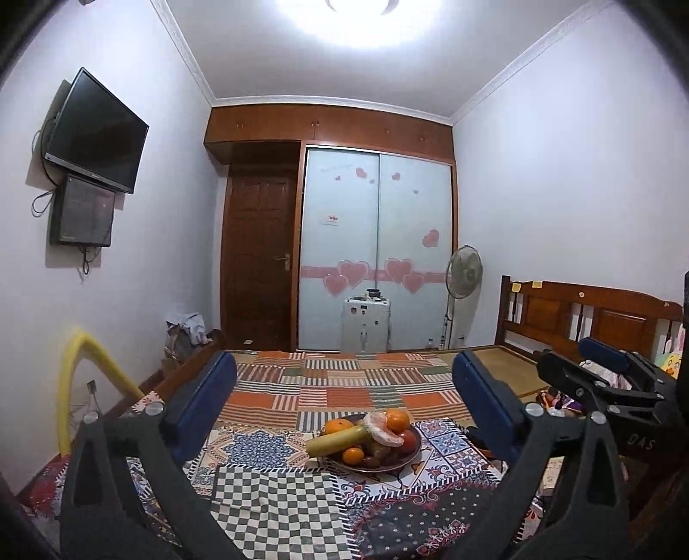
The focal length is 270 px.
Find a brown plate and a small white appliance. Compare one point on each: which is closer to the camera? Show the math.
Brown plate: pixel (411, 458), depth ≈ 36.9 cm
Small white appliance: pixel (366, 325), depth ≈ 201.2 cm
Compare the depths: 36.9 < 201.2
Closer to the camera: brown plate
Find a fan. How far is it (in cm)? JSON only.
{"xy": [464, 271], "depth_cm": 193.1}
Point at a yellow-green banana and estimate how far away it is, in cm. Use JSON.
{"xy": [338, 440], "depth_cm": 38.3}
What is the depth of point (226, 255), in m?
2.797
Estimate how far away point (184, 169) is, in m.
1.834
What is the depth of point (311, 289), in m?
2.348
